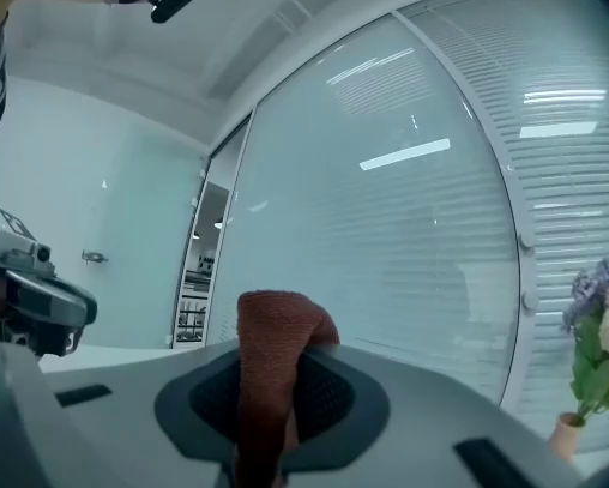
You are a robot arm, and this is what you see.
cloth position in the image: (271, 385)
